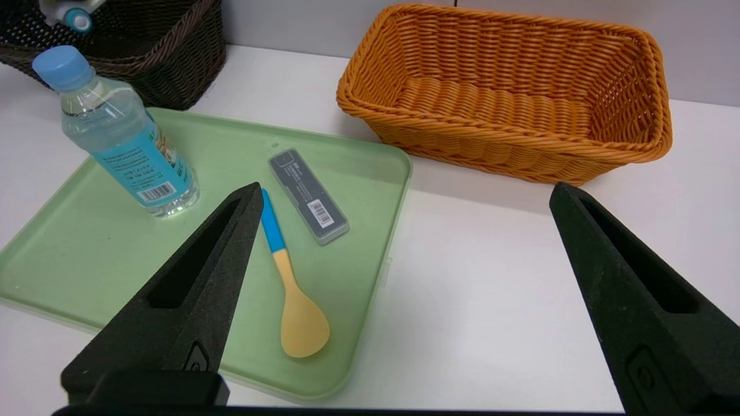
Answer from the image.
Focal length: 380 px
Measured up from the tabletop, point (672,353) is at 9.8 inches.
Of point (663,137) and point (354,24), point (354,24) is lower.
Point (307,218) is 0.7 inches above the tabletop.
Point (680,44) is 2.7 inches above the tabletop.
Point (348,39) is 1.2 inches above the tabletop.
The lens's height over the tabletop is 12.7 inches.
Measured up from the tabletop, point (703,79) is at 1.2 inches.
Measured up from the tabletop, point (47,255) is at 0.0 inches.
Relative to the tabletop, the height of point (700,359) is 9.9 inches.
